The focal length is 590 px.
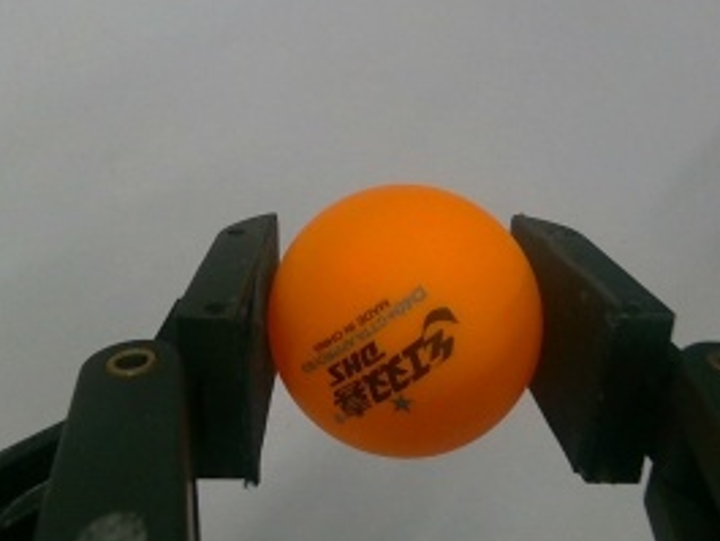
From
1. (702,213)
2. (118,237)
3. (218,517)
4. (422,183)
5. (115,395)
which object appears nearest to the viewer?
(115,395)

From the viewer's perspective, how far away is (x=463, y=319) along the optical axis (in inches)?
3.15

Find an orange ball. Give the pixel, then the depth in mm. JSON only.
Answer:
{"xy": [406, 319], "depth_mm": 79}

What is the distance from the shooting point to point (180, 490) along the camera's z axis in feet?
0.176

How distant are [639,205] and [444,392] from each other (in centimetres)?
20.8

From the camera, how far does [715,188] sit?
0.269 metres

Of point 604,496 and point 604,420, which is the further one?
point 604,496

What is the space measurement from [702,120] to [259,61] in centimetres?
21.2

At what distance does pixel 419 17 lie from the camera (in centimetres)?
27.0

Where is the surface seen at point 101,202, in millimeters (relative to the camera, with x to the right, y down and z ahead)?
(-86, -23, 193)

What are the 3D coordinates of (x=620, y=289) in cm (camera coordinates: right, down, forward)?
(3.4, 0.2, 7.8)

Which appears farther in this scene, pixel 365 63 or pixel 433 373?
pixel 365 63

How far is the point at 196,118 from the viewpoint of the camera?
216 millimetres

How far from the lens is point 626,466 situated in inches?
3.20

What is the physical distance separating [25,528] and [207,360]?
2.7 cm

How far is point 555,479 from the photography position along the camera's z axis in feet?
0.628

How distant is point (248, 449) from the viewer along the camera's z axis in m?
0.080

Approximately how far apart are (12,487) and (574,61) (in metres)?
0.288
